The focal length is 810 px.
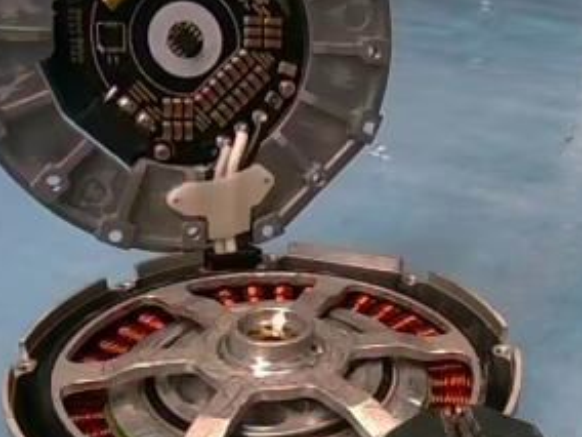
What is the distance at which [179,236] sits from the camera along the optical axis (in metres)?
0.18

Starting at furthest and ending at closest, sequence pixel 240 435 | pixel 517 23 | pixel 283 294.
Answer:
1. pixel 517 23
2. pixel 283 294
3. pixel 240 435

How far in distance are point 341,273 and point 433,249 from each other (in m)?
0.09

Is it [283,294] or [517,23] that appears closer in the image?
[283,294]

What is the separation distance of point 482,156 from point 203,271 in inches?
7.05

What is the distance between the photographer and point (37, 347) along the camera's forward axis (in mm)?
153

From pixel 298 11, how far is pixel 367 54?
0.68 inches

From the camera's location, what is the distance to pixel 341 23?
0.586 ft

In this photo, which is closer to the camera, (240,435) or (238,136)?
(240,435)

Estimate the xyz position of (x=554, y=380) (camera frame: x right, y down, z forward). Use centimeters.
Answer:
(6.5, 4.0, 19.2)

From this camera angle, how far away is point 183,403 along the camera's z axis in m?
0.14

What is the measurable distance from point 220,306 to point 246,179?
0.03 metres

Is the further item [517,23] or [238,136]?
[517,23]

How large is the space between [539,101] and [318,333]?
27.3 centimetres

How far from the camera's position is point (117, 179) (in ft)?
0.57

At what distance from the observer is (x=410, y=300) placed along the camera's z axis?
0.544 ft

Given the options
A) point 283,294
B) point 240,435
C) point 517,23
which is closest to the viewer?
point 240,435

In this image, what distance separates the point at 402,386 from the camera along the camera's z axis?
139 mm

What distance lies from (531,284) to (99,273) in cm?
12.8

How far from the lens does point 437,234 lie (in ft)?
0.87

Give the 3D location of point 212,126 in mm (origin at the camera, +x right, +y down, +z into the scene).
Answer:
(-16, -19, 178)

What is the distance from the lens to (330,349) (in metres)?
0.14

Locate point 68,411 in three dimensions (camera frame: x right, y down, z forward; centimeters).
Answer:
(-3.7, 3.2, 13.7)
